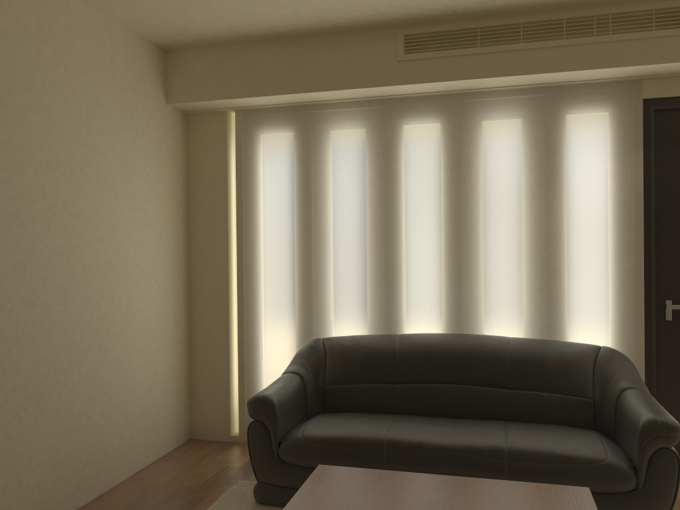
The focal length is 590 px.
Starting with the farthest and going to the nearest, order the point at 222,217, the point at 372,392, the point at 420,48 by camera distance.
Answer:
the point at 222,217 > the point at 420,48 > the point at 372,392

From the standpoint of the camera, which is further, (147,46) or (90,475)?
(147,46)

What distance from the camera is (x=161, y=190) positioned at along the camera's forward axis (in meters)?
4.33

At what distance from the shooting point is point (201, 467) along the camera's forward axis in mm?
4075

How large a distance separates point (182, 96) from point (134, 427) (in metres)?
2.38

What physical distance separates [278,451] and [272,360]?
116 centimetres

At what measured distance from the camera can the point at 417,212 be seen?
13.9ft

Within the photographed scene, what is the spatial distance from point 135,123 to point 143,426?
209 centimetres

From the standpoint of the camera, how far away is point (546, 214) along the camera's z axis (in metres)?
4.00

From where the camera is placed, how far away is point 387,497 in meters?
2.40

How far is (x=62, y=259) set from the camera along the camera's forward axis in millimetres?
3335

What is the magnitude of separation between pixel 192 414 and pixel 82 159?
2234 mm

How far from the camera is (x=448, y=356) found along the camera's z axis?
149 inches

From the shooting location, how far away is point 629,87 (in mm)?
3863

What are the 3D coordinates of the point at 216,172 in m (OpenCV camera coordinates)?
(-0.97, -0.65, 4.64)

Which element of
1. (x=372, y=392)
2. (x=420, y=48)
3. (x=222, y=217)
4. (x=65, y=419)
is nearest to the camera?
(x=65, y=419)

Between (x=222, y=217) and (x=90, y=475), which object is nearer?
(x=90, y=475)

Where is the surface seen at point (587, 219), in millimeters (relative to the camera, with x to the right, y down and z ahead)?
(1652, -237, 3933)

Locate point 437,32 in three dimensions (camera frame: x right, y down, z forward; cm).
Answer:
(65, -148, 392)

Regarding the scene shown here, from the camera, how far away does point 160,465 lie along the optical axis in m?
4.13

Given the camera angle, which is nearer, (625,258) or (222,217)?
(625,258)

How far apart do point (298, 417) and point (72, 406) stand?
4.38ft

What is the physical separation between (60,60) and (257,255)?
6.22ft
